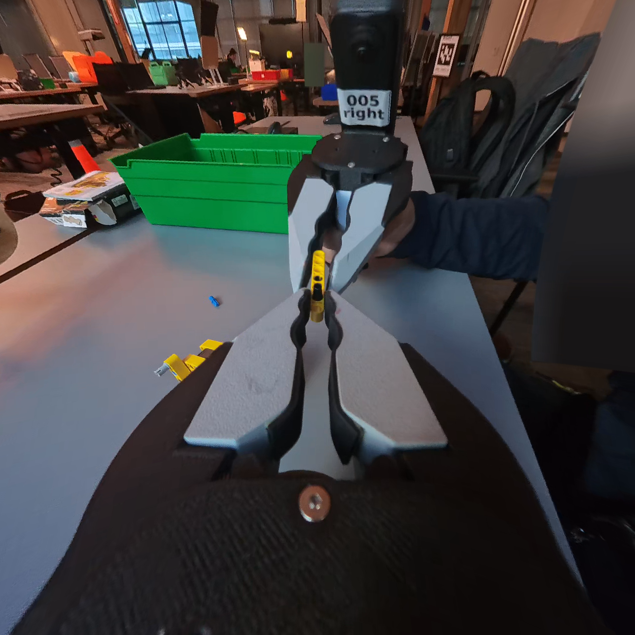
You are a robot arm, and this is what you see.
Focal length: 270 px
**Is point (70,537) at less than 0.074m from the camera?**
nope

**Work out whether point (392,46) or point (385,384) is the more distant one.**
point (392,46)

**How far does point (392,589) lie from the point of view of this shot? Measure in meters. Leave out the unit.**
0.040

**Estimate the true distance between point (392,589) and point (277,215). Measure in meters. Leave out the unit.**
0.416

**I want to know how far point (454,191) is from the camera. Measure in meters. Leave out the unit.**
0.920

